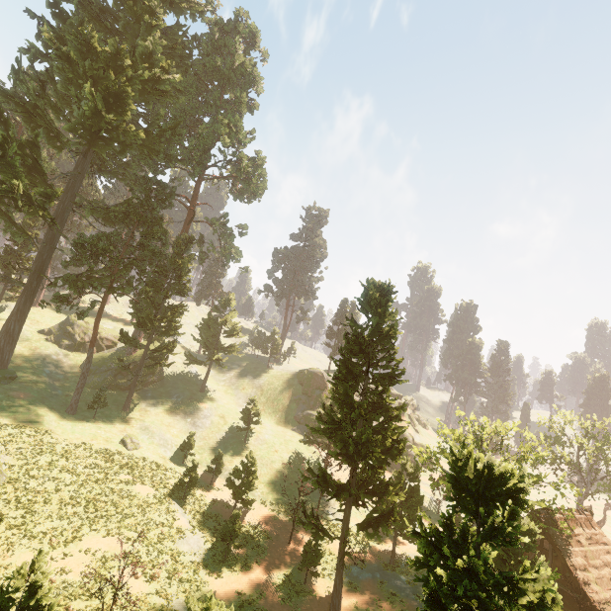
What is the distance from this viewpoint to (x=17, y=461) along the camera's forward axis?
2482cm

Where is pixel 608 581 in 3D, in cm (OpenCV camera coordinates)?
(2256, 2062, 2362)

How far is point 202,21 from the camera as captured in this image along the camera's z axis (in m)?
48.8

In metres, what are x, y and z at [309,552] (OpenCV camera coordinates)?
(0.35, 19.73, 25.16)

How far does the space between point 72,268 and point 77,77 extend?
41891mm

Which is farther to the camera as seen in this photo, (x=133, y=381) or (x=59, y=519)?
(x=133, y=381)

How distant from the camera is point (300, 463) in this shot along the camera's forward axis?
137 feet

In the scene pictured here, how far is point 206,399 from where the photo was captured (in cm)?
4933

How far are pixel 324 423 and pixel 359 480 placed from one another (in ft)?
19.6

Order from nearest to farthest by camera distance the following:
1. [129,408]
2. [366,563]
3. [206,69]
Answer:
1. [366,563]
2. [129,408]
3. [206,69]

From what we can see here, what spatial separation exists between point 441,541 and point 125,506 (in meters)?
24.3

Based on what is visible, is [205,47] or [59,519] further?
[205,47]

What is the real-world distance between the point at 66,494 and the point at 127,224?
101 ft

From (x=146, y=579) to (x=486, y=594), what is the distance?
20672 millimetres

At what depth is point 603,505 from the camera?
59.4 m

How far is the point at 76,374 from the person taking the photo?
143 ft

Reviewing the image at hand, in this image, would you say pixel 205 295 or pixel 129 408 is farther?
pixel 205 295

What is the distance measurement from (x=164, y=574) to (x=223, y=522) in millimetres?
8127

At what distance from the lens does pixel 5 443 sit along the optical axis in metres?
25.8

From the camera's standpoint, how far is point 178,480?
29952mm

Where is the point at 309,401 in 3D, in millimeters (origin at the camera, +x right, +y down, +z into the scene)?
(755, 16852, 54959)

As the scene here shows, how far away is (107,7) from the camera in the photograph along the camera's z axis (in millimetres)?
40699

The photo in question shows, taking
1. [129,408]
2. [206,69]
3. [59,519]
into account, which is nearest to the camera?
[59,519]
